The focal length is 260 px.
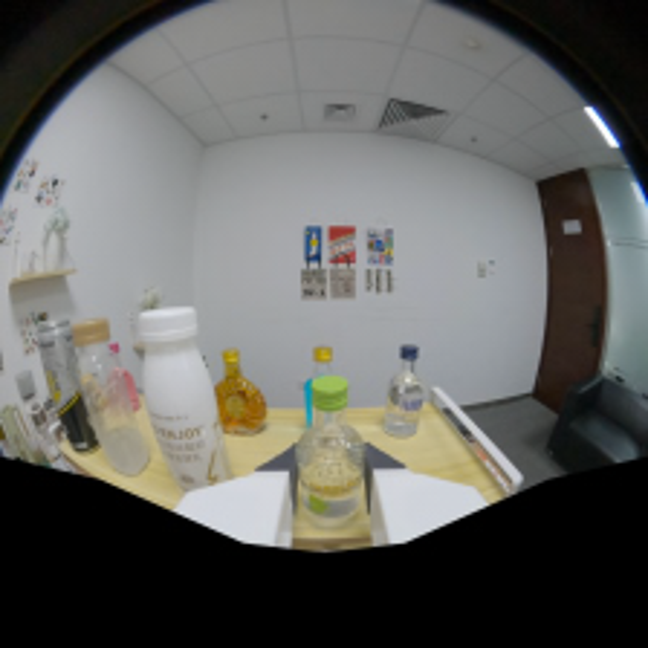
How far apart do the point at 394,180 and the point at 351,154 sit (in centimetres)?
42.1

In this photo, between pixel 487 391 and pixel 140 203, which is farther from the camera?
pixel 487 391

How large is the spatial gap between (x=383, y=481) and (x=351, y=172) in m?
2.135

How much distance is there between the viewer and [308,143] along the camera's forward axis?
1.712 meters

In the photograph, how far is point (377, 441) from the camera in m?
0.246

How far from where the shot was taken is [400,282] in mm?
1918

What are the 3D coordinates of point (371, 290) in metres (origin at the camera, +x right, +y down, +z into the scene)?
(0.369, -0.273, 1.930)

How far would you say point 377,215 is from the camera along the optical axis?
182.8 cm

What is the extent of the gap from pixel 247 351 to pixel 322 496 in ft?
6.565

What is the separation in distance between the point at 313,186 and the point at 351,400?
1.794m

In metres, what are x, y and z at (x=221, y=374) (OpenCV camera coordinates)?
(-0.888, 0.422, 2.034)

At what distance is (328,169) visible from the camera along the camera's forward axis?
175.8 centimetres

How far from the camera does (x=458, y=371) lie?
205.8 centimetres

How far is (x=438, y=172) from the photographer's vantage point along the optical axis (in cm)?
174.9

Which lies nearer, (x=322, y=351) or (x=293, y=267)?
(x=322, y=351)

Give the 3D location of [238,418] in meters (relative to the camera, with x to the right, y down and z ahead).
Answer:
(-0.092, 0.099, 0.249)

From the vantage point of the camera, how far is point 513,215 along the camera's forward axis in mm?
1795

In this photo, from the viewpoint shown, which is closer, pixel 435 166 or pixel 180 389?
pixel 180 389

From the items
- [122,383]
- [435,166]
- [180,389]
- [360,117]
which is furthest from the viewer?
[435,166]

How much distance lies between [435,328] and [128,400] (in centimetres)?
212.9

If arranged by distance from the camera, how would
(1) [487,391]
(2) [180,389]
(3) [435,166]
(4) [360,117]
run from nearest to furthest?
(2) [180,389] < (4) [360,117] < (3) [435,166] < (1) [487,391]

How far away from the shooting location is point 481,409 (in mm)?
2130

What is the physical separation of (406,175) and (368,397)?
1.933m
